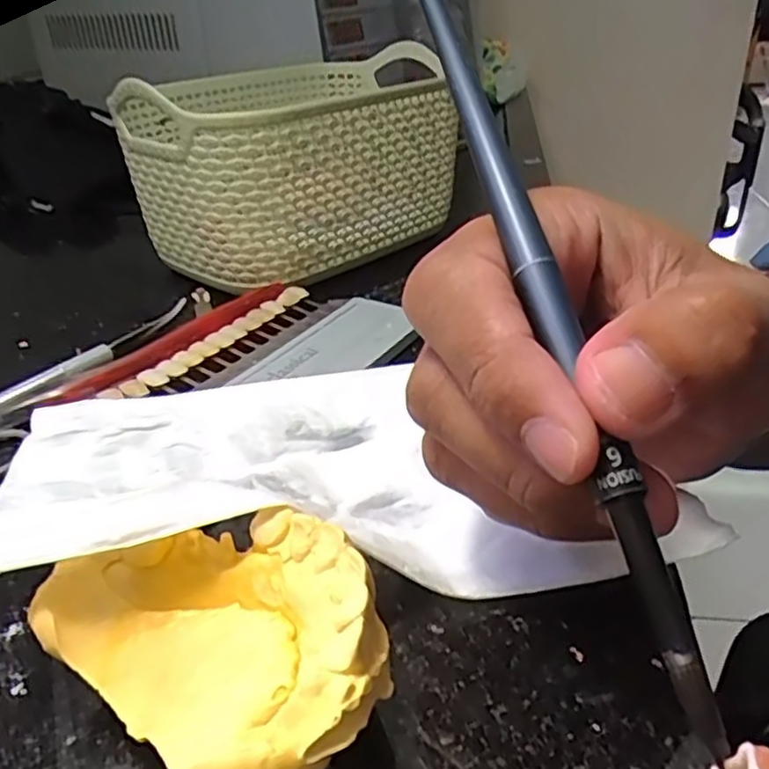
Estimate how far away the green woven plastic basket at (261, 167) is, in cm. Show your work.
Endpoints: (133, 189), (457, 147)
Actual span ~ 17.1 cm
Span in the image = sqrt((457 - 133)**2 + (189 - 147)**2) = 327 px
Focal length ~ 690 px
Distance = focal length * actual span / span in the image = 690 * 17.1 / 327 = 36.1 cm
